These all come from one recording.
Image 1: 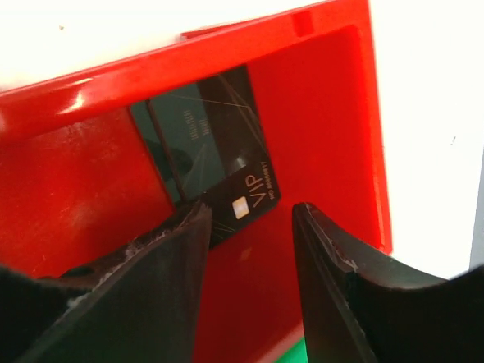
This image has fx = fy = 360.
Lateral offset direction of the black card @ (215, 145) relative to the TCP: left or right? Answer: The black card @ (215, 145)? left.
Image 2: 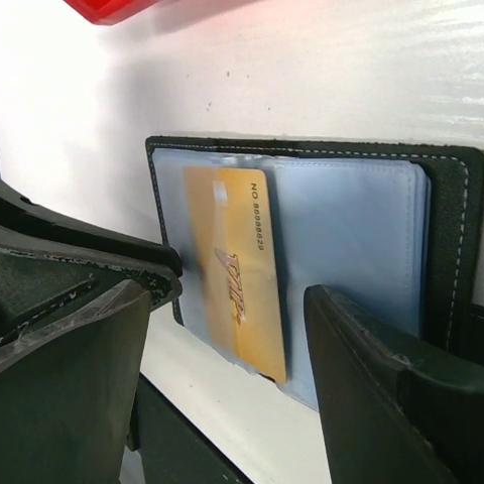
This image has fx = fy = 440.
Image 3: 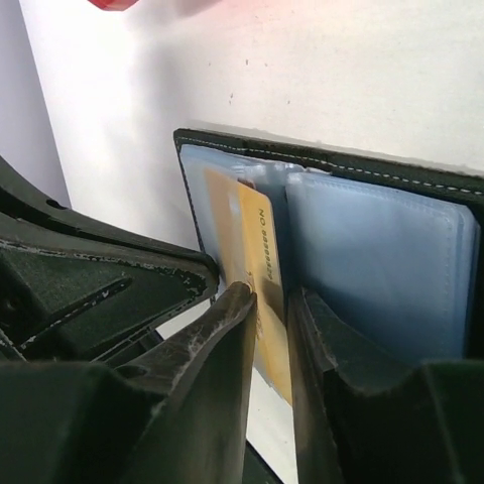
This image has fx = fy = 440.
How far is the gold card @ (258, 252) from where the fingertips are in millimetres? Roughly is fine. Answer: That's about 15 millimetres.
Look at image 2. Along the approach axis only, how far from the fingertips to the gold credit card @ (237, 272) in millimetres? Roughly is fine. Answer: Around 24 millimetres to go.
